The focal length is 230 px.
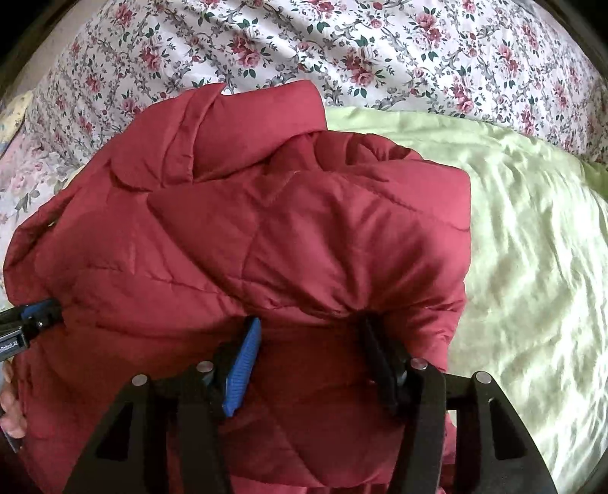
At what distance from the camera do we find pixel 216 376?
6.8 cm

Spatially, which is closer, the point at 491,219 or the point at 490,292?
the point at 490,292

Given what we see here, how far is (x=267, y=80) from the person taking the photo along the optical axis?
0.224 m

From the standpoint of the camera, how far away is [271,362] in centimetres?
9.7

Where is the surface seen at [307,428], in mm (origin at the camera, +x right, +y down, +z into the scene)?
(0, 63, 72)

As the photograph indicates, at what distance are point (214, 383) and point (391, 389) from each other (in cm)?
5.9

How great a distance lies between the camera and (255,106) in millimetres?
159

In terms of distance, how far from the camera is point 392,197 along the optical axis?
8.8 centimetres

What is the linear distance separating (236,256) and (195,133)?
0.457 feet

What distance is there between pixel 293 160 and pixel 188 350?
143 mm

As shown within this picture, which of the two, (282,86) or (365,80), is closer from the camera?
(282,86)

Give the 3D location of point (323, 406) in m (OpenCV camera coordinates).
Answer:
(0.006, 0.057, 0.078)

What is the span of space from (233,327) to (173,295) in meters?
0.036

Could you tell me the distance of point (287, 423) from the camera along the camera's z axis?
0.074 m

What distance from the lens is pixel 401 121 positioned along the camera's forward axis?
229mm

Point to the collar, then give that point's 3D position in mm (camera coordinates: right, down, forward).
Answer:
[235, 132], at (-58, -101, 161)

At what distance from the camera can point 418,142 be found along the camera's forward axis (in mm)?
204

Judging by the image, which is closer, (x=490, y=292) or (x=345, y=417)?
(x=345, y=417)
